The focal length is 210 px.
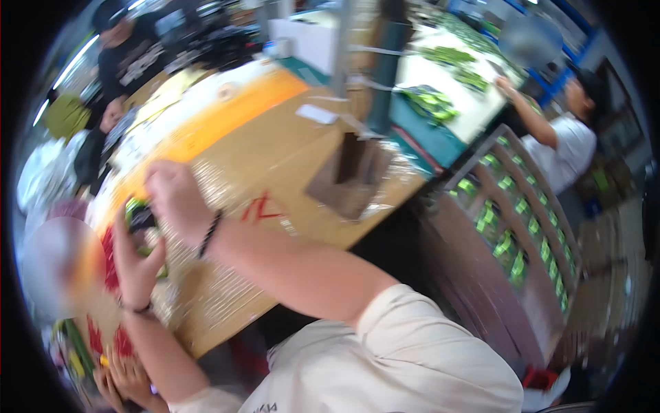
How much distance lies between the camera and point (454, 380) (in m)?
0.128

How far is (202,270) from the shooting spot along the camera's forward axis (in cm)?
27.7

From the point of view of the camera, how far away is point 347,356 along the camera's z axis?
25.0 cm

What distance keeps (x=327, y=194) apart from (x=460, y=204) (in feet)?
0.857

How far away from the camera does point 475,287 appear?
44.5 centimetres

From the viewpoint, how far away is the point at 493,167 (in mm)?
417

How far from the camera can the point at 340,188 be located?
12.94 inches

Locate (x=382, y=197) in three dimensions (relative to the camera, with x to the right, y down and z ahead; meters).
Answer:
(0.073, -0.027, 0.349)

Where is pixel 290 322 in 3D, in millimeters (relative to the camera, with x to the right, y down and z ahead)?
(-135, 308, 535)

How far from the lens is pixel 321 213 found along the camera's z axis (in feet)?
1.071

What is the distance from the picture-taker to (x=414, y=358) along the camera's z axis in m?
0.179

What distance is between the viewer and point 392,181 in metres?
0.362

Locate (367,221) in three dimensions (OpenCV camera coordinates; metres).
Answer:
(0.047, 0.012, 0.333)
